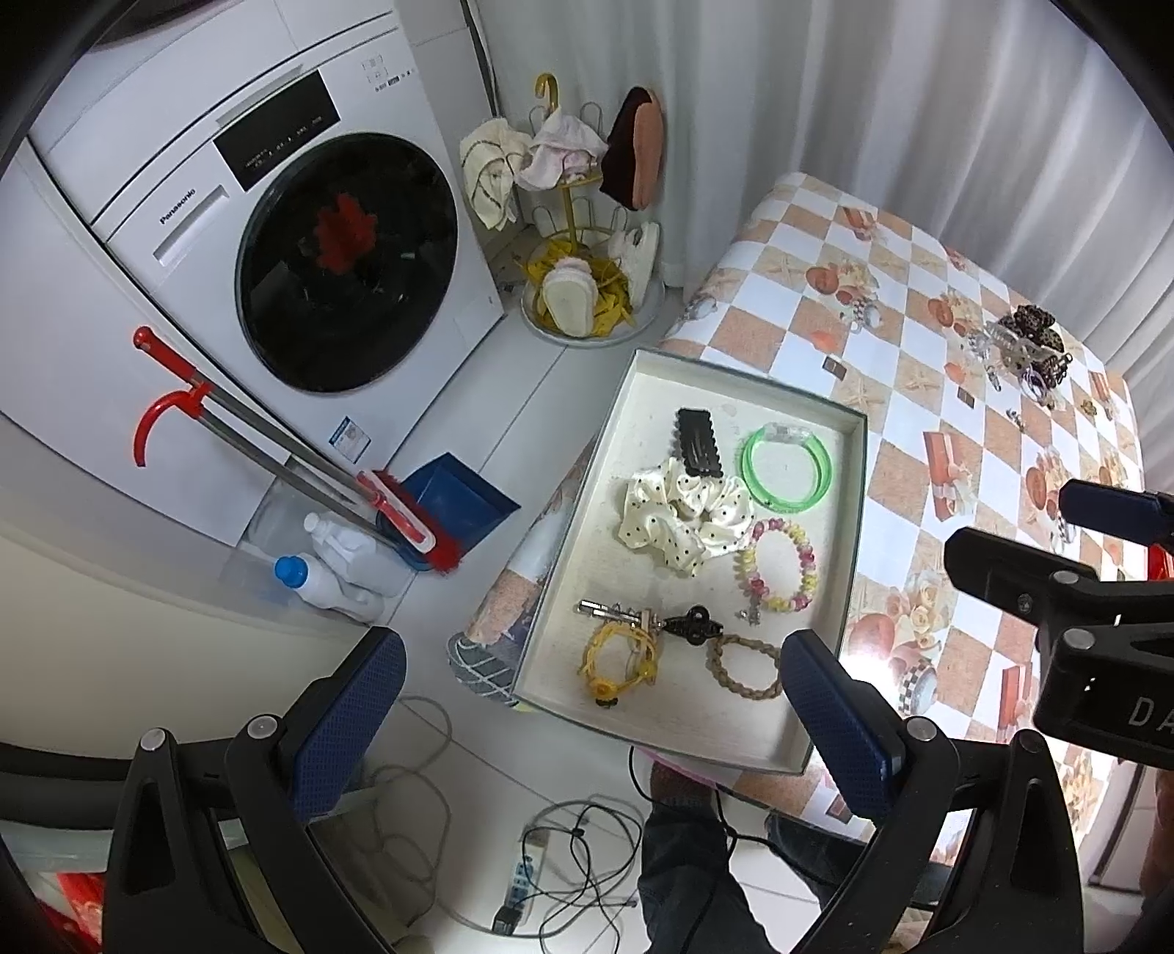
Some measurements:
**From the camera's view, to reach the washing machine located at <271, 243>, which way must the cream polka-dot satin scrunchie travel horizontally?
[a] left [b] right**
a

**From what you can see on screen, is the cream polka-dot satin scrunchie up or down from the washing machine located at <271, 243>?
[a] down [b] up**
a

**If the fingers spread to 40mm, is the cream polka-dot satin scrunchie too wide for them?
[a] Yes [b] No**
a

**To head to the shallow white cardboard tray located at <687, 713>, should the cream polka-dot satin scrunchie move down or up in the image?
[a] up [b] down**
b

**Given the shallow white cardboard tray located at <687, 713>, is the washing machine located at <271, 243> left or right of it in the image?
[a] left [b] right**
a

